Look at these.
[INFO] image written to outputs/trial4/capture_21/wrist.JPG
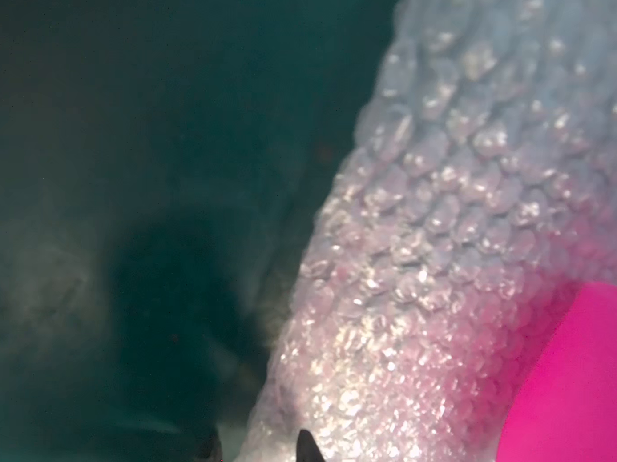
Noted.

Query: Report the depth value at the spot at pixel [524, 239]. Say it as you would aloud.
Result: ten centimetres
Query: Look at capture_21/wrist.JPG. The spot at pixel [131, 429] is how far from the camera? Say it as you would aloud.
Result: seven centimetres
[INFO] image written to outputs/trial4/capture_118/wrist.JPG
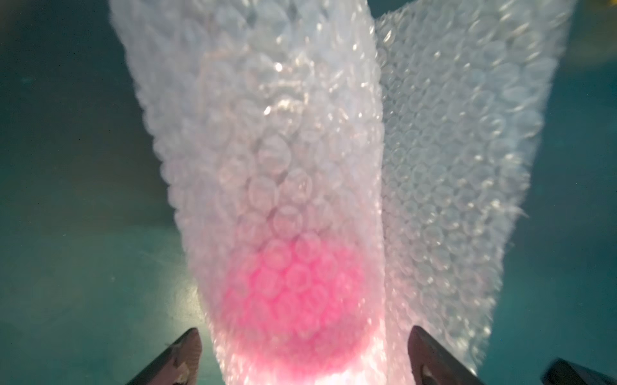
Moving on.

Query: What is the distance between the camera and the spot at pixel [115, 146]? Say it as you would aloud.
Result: twelve centimetres
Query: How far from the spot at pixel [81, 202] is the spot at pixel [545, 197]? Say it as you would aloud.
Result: thirty-nine centimetres
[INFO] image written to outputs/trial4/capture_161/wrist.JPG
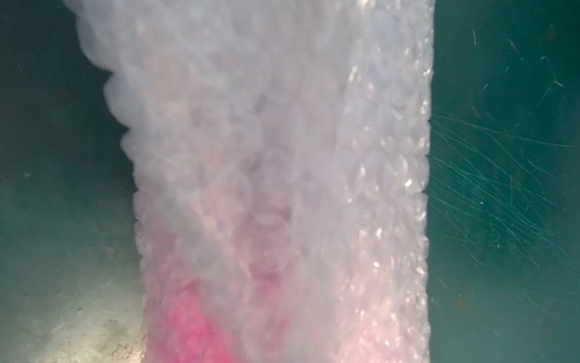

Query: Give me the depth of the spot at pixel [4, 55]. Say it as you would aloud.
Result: thirteen centimetres
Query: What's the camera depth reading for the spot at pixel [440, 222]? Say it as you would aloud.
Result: nineteen centimetres
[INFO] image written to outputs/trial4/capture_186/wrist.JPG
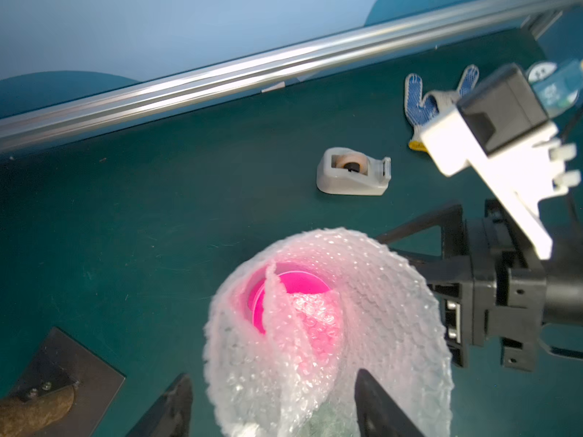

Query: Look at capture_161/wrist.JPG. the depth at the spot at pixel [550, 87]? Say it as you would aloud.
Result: twenty centimetres
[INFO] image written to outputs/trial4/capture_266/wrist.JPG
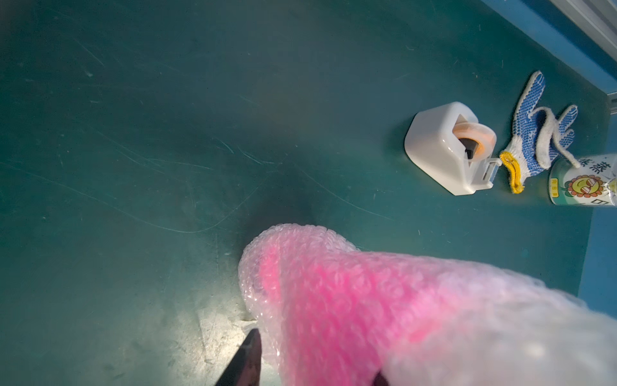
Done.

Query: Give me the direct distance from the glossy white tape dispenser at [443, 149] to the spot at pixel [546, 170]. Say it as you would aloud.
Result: thirty-two centimetres
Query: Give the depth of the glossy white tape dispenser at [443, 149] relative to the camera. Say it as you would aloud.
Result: twenty-two centimetres
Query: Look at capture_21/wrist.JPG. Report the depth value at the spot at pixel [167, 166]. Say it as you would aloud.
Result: six centimetres
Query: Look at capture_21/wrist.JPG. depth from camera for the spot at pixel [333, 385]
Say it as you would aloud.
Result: nine centimetres
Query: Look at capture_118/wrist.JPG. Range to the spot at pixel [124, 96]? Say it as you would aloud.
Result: twelve centimetres
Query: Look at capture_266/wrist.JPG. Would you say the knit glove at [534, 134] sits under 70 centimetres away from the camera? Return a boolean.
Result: true
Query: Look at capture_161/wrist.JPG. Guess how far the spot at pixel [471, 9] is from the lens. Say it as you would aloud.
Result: seventeen centimetres
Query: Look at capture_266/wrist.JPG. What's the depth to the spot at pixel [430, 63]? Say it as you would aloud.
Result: twenty-six centimetres
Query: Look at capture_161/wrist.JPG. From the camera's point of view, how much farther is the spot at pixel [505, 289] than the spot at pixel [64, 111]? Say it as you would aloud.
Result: seven centimetres
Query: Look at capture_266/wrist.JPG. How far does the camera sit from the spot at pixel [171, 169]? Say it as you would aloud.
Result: eighteen centimetres
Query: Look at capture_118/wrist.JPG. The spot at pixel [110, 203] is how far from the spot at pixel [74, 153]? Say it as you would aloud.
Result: three centimetres
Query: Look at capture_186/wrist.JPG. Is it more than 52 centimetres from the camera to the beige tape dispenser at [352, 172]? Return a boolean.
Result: false
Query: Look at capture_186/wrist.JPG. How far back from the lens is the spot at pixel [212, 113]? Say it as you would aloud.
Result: forty-five centimetres
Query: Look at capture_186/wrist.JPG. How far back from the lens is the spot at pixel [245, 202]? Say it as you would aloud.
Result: forty-two centimetres
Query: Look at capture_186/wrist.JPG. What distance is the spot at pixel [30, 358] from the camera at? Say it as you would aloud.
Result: thirty-four centimetres
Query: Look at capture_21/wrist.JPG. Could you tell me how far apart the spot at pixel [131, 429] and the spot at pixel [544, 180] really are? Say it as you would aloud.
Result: thirteen centimetres
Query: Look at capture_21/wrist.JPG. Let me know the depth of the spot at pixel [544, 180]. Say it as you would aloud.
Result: nine centimetres
